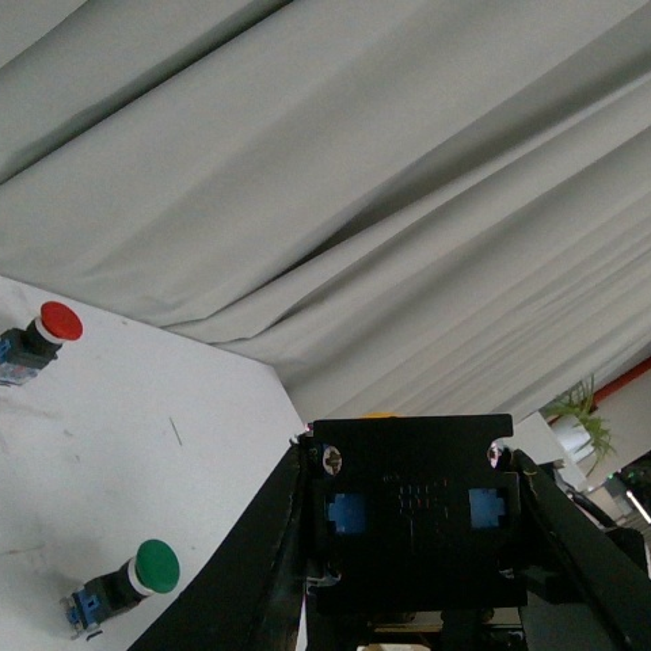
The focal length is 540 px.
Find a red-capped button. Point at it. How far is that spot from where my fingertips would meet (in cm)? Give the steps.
Where the fingertips would meet: at (399, 447), depth ~ 10.2 cm
Red-capped button: at (63, 324), depth ~ 44.0 cm
Ahead = object depth - fingertip depth = 44.0 - 10.2 = 33.8 cm
Right of the fingertips ~ -24.6 cm
Down from the fingertips ~ -2.8 cm
Total distance = sqrt(ahead**2 + right**2 + down**2) = sqrt(33.8**2 + (-24.6)**2 + (-2.8)**2) = 41.9 cm
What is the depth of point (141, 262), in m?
0.591
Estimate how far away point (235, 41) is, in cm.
39.8
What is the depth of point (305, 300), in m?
0.839
